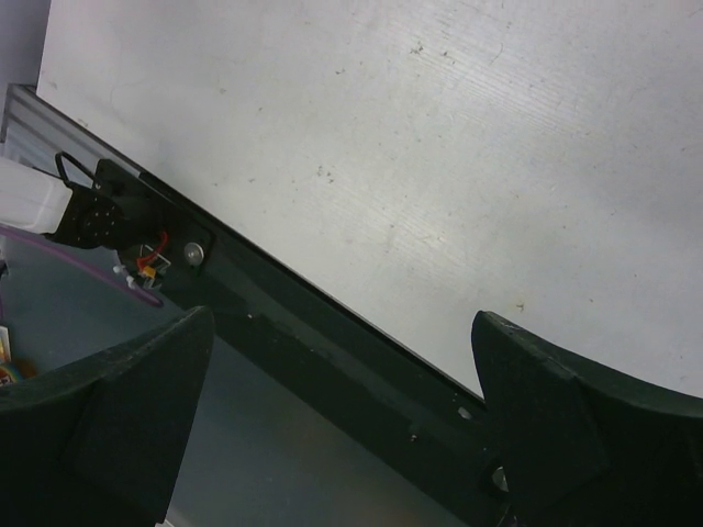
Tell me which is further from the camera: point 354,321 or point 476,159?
point 354,321

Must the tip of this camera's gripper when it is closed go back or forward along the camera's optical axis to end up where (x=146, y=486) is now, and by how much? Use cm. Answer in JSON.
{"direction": "back", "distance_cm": 4.8}

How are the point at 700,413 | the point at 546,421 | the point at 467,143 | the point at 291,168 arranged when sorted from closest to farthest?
1. the point at 700,413
2. the point at 546,421
3. the point at 467,143
4. the point at 291,168

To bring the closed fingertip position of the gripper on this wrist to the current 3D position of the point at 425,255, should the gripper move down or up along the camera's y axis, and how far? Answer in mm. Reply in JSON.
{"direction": "up", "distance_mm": 26}

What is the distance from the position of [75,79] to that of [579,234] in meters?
0.639

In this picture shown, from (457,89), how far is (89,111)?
0.481 metres

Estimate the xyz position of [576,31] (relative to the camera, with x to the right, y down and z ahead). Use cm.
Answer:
(18.8, -19.1, 35.4)

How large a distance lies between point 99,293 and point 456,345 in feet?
1.717

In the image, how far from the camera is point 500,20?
37.3 centimetres

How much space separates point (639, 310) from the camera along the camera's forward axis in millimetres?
381

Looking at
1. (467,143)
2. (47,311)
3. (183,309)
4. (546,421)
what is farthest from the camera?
(47,311)

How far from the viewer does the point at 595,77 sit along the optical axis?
0.356 m

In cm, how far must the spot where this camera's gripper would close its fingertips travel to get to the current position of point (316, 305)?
36.0

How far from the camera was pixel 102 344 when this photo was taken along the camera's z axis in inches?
26.16

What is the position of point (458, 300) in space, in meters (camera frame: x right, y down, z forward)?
(0.112, 0.039, 0.441)

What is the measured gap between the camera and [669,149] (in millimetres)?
348

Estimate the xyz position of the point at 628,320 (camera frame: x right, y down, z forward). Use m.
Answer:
(0.252, 0.052, 0.386)

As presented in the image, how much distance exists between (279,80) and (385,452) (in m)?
0.442

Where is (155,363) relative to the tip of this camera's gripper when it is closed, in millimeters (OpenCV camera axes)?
(-45, 6, -43)

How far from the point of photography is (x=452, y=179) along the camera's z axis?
41.8 centimetres

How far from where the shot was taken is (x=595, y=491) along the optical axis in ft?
0.241

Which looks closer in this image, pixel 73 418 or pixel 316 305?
pixel 73 418

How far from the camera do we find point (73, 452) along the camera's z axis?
0.075 metres

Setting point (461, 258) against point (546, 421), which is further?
point (461, 258)

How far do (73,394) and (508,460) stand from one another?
0.339ft

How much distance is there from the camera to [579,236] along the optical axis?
1.269 ft

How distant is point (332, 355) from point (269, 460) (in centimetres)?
20.0
